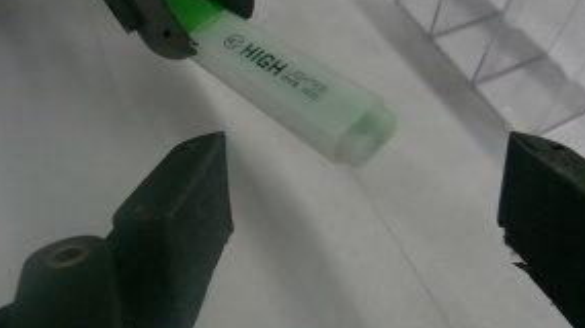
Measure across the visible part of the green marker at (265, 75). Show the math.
Actual size ≈ 2.3 cm
Edge pixels: (250, 101), (283, 45)
Apparent size = √((283 − 250)² + (101 − 45)²) = 65 px
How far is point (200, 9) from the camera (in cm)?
17.1
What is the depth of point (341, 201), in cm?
21.0
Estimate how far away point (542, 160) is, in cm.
8.7
